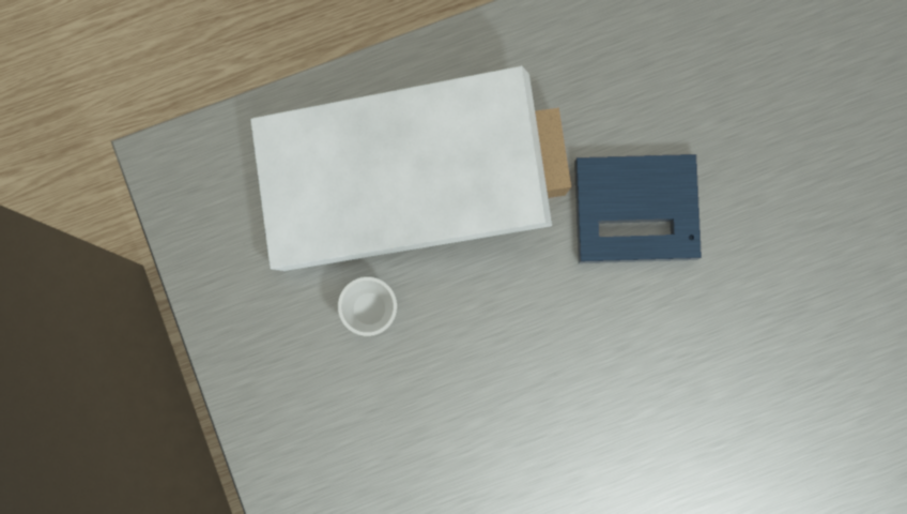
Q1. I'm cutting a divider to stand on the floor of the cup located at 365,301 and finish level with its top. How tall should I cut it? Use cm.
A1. About 3.2 cm

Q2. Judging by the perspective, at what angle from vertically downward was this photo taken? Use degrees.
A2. About 6 deg

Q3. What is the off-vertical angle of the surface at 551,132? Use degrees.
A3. About 90 deg

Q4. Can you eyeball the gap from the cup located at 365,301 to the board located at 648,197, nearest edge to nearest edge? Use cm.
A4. About 15.1 cm

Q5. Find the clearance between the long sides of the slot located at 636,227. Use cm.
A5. About 1.3 cm

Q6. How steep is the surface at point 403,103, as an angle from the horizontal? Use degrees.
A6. About 14 deg

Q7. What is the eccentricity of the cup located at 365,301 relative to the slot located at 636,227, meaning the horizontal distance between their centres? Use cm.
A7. About 22.3 cm

